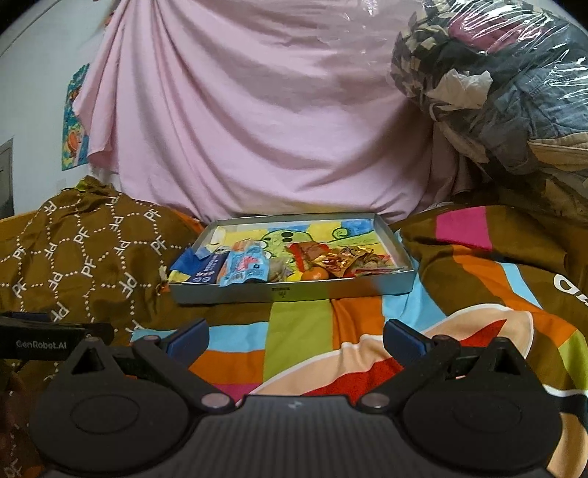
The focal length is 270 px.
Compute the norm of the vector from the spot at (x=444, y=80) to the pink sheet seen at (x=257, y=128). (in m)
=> Roughly 0.392 meters in a straight line.
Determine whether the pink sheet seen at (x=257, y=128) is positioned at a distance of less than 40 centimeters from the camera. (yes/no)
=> No.
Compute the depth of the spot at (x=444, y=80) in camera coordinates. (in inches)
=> 12.0 inches.
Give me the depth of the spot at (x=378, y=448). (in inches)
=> Its depth is about 1.6 inches.
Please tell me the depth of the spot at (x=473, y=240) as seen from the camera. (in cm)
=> It's roughly 34.4 centimeters from the lens.
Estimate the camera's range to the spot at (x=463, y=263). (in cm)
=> Its depth is about 33.4 centimeters.
